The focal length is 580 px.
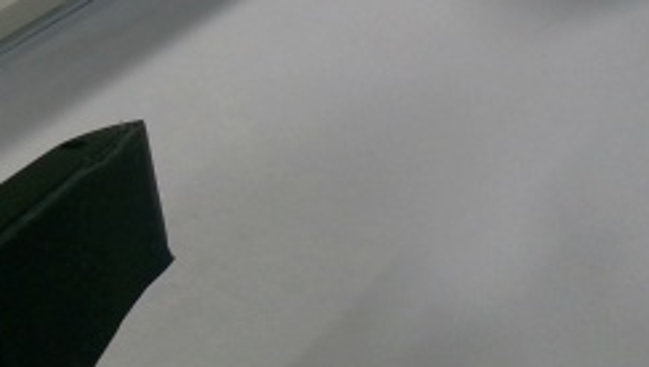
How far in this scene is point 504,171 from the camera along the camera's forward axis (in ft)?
0.509

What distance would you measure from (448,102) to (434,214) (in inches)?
1.55

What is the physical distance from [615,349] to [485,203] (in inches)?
1.87

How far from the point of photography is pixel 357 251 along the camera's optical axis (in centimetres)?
15.0

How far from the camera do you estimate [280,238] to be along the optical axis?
0.514ft

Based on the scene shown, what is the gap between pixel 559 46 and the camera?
0.580ft

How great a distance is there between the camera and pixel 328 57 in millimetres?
191

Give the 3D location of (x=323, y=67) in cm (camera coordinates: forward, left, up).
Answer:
(18.9, 0.0, 3.8)

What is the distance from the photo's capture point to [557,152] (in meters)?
0.155

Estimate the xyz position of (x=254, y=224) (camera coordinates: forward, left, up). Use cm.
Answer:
(16.1, 1.8, -1.1)

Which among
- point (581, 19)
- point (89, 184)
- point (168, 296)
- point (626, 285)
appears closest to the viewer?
point (89, 184)

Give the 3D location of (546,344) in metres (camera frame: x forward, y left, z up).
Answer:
(0.128, -0.051, -0.037)

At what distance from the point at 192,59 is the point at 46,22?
60 mm

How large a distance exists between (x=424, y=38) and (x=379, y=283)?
0.289 ft

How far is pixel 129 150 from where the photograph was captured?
8.9 cm

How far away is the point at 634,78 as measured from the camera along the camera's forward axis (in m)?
0.165

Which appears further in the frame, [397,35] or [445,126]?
[397,35]

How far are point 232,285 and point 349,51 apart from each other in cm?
8.6

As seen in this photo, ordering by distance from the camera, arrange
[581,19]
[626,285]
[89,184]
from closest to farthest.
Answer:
[89,184] < [626,285] < [581,19]

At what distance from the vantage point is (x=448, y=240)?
147 mm

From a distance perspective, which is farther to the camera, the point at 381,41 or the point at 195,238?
the point at 381,41

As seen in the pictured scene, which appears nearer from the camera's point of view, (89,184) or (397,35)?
(89,184)
